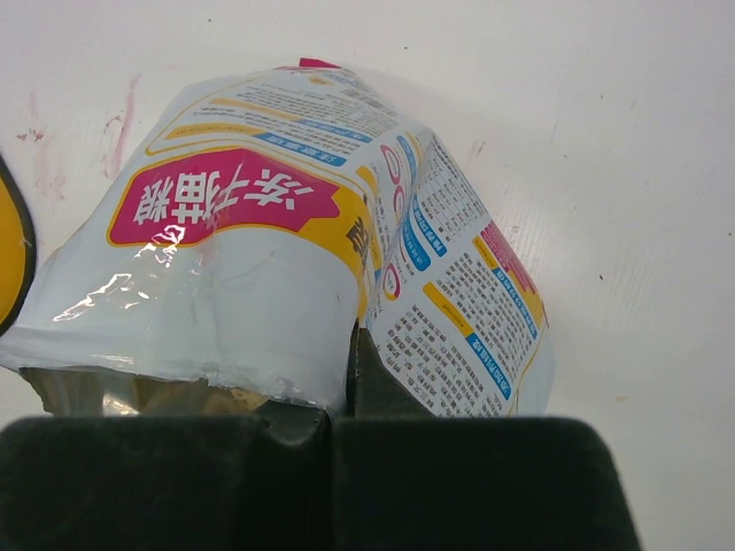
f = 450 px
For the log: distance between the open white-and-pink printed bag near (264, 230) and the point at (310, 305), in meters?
0.027 metres.
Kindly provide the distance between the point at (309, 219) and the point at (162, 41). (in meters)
0.384 metres.
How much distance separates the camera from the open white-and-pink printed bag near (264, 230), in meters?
0.124 metres.
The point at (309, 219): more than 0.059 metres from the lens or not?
Yes.
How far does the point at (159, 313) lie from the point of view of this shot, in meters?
0.120 metres.
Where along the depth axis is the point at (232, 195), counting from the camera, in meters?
0.135 metres.
